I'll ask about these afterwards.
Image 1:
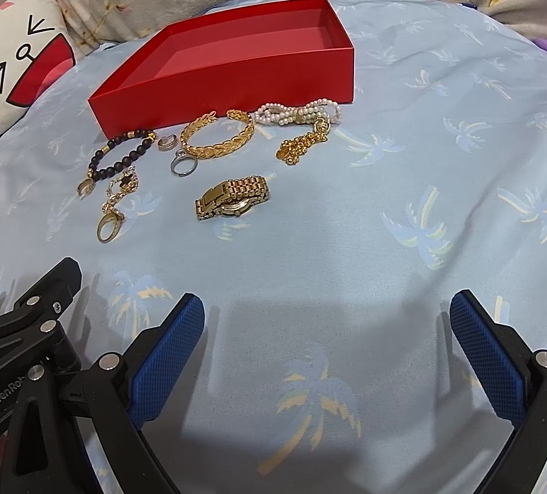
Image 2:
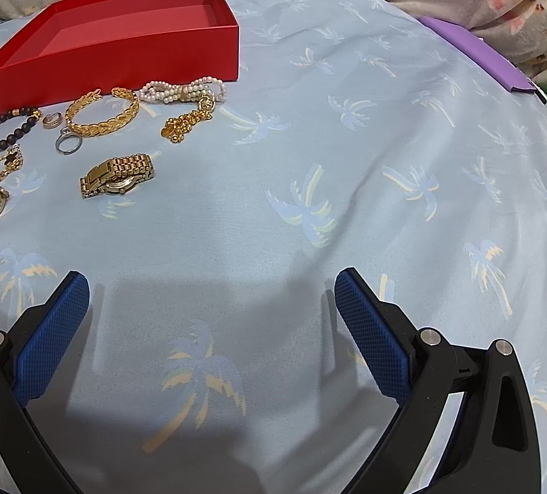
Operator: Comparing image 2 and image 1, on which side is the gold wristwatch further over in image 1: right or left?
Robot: right
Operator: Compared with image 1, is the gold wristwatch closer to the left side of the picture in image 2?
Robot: yes
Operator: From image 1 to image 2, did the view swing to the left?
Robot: no
